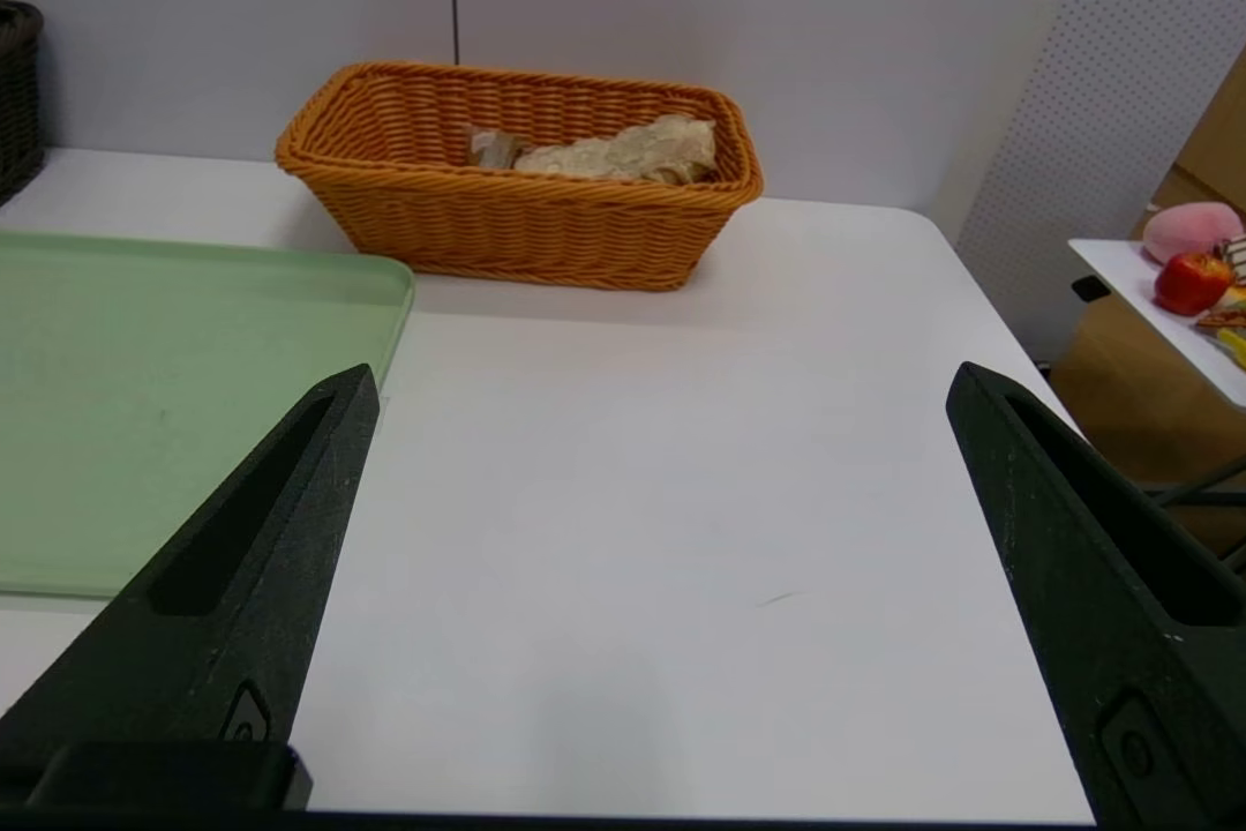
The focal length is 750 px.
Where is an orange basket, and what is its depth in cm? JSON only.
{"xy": [520, 219], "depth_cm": 45.1}
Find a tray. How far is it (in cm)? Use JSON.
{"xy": [60, 381], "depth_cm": 40.0}
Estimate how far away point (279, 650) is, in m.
0.087
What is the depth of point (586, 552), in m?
0.346
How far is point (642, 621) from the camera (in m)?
0.321
